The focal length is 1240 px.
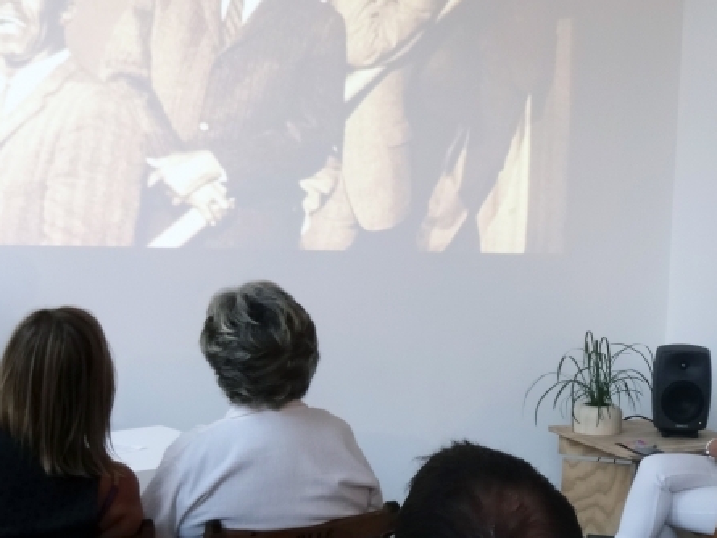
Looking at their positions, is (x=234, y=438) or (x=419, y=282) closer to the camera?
(x=234, y=438)

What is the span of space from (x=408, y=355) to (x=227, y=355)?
2.81 metres

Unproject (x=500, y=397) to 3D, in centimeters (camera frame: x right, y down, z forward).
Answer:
(64, 58, 558)

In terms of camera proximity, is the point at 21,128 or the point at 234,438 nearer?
the point at 234,438

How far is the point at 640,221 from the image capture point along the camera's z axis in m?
5.88

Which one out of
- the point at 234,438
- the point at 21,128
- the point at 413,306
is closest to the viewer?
the point at 234,438

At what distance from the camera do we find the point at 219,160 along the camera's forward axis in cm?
487

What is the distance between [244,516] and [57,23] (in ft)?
8.20

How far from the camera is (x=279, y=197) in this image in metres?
4.99

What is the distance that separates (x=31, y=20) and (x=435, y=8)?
1.62 metres

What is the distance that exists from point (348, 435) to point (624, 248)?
3382mm

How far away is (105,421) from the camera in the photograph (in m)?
2.51

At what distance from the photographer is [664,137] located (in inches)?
233

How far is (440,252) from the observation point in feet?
17.6

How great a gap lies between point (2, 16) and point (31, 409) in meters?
2.43

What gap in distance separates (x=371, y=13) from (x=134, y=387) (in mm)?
1742

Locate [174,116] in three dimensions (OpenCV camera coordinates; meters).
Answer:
(-0.66, -0.55, 4.77)

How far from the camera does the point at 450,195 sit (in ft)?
17.6

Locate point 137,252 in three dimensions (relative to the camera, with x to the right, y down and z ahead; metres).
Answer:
(-0.79, -0.06, 4.75)

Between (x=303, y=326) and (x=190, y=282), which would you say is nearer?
(x=303, y=326)

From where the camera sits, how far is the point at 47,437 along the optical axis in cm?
239

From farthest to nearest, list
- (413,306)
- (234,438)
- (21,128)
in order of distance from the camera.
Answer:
(413,306) → (21,128) → (234,438)

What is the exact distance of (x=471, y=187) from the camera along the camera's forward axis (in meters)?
5.43
